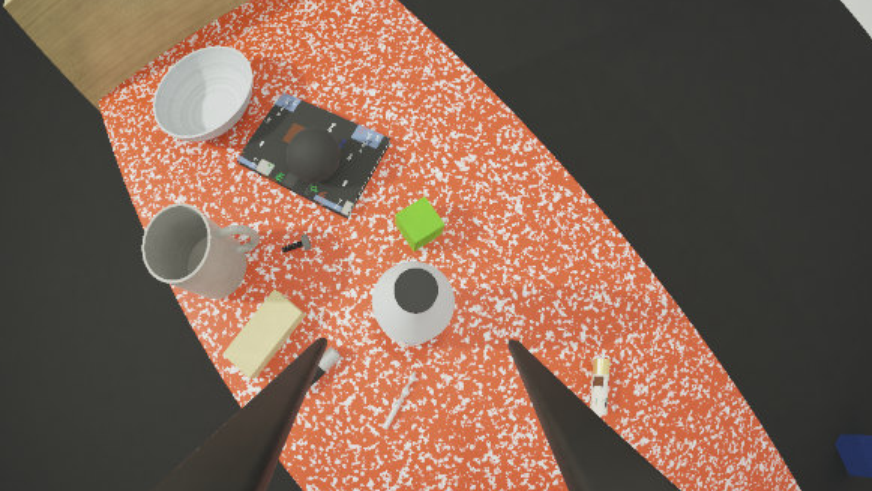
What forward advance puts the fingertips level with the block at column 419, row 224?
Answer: 31.8 centimeters
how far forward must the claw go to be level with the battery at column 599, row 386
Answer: 25.4 centimeters
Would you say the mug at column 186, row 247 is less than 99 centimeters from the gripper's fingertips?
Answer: yep
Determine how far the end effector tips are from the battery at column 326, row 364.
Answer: 32.2 centimeters
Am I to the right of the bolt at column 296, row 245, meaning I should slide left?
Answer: yep
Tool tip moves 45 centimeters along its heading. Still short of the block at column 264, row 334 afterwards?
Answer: nope
